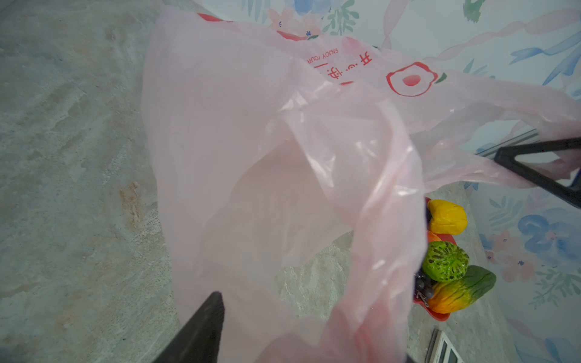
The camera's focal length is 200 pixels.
<question>Measure the surface at (351, 30) to the surface at (334, 277), straight line. (Unit: centimetres)</question>
<answer>About 48.9 centimetres</answer>
<question>Of the two, the surface at (458, 276) and the surface at (138, 242), which one is farther back?</question>
<answer>The surface at (458, 276)</answer>
<question>Guess how far the surface at (152, 246) is from the lens. (Unit: centimetres)</question>
<answer>About 23.9 centimetres</answer>
<question>I'd like the distance from the camera to the surface at (184, 294). (Unit: centimetres)</question>
<answer>About 23.7 centimetres</answer>
<question>Which is the closer of the two, the surface at (351, 30) or the surface at (302, 314)?</question>
<answer>The surface at (302, 314)</answer>
<question>I want to know how far the surface at (334, 277) is from the camera. (Unit: centimetres)</question>
<answer>About 34.1 centimetres</answer>
<question>What's the straight distance from the surface at (152, 246) over to the surface at (302, 314) in centimetres?</question>
<answer>About 21.8 centimetres</answer>
<question>From the surface at (138, 242), how far is the surface at (458, 276) in centimetres?</question>
<answer>About 47.5 centimetres</answer>
